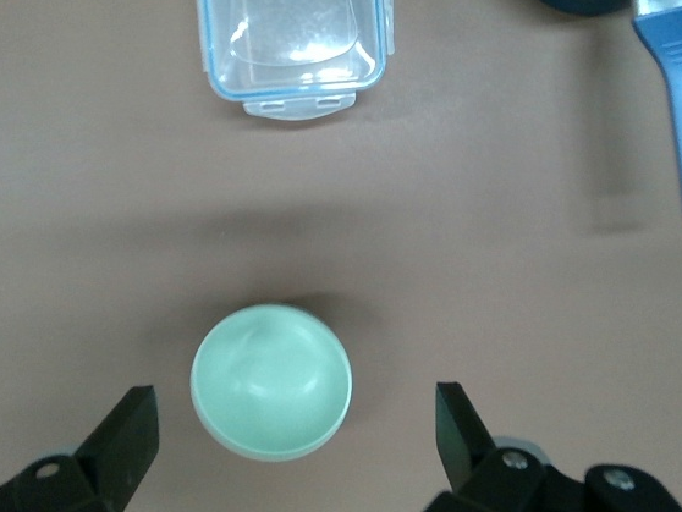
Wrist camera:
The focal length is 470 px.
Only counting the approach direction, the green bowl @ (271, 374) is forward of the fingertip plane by 25.9 cm.
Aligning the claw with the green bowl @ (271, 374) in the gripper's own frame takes 3.8 cm to the left and 11.2 cm down.
